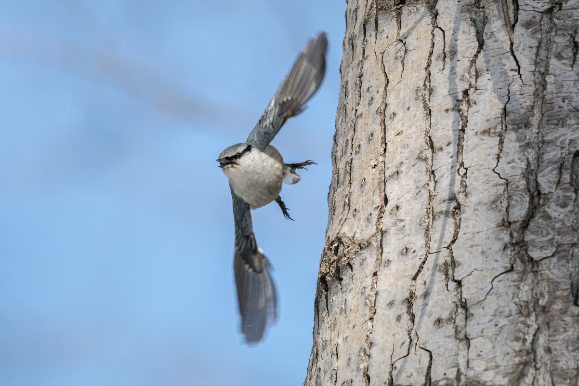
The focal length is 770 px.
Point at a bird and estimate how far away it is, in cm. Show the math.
Location: (264, 185)
Edges: (246, 340), (311, 39)
Apparent size = √((311 − 246)² + (340 − 39)²) = 308 px
Real size ≈ 22.5 cm
Depth = focal length × real size ÷ apparent size = 770 × 22.5 ÷ 308 = 56.2 cm
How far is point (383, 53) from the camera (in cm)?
38.9
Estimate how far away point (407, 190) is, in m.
0.357
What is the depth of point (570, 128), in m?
0.336
